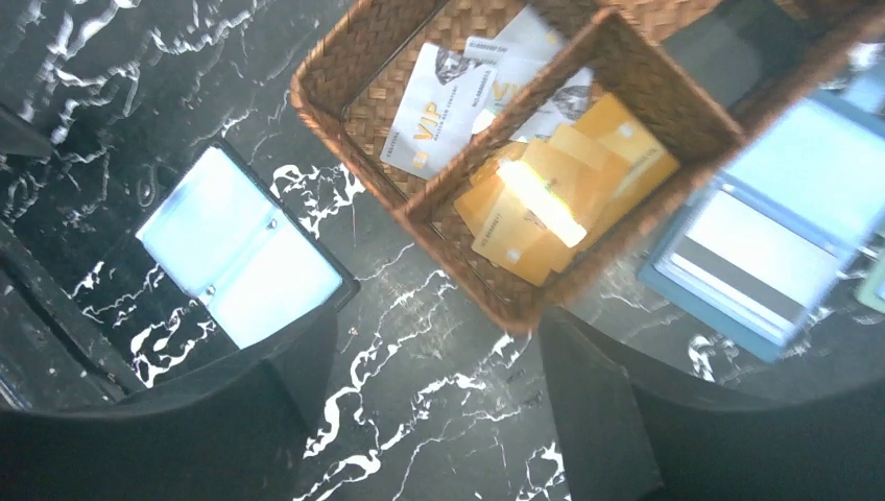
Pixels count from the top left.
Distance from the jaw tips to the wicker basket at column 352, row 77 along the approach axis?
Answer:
0.193 m
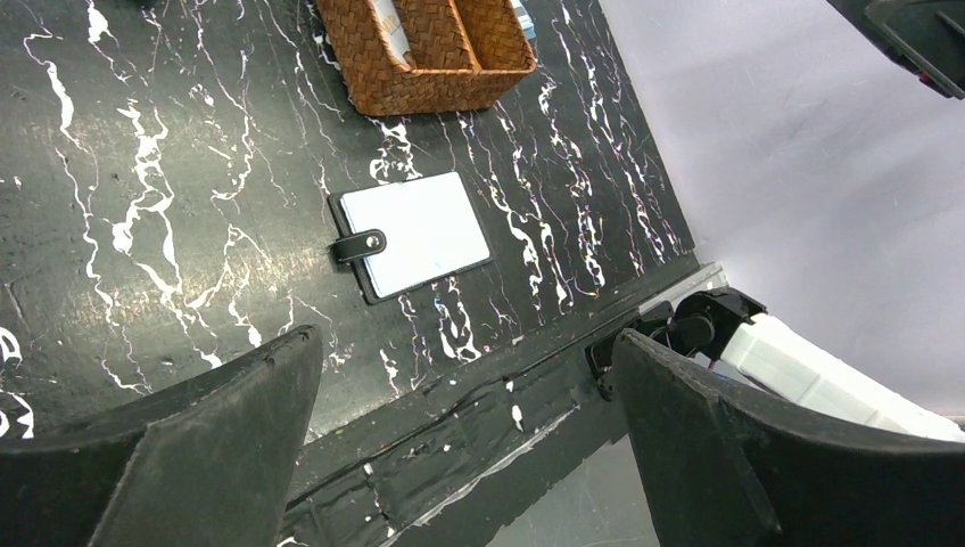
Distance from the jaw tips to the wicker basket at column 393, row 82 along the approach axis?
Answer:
0.324 m
